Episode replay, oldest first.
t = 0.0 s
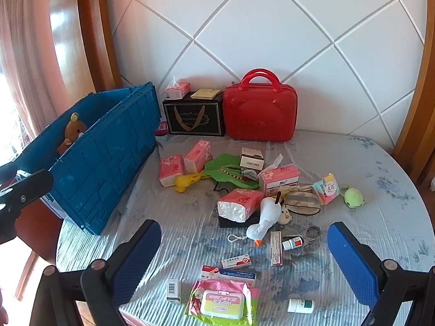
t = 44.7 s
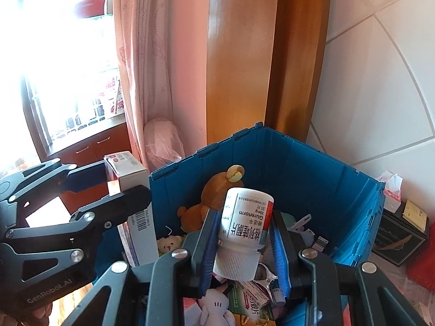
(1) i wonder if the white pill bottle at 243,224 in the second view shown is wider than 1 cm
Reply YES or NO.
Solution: YES
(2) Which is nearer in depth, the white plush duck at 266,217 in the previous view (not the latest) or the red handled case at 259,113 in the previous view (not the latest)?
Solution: white plush duck
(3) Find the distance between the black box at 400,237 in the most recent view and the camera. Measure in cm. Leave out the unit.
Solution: 46.6
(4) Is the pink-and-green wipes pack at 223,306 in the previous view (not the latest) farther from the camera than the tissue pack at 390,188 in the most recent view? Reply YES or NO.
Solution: NO
